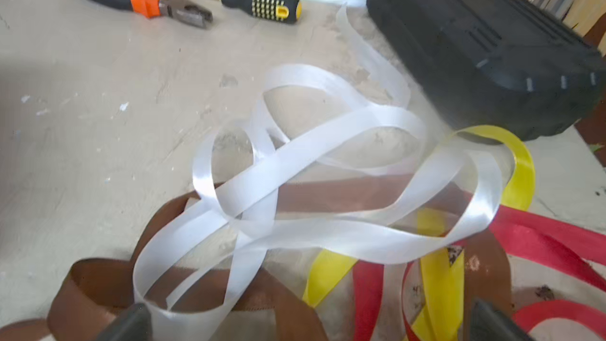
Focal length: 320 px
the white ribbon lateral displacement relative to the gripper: right: 2.8 centimeters
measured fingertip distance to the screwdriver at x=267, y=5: 32.1 centimeters
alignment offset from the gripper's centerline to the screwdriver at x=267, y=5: left: 4.8 centimeters, then up: 5.1 centimeters
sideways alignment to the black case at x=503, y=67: right: 14.5 centimeters
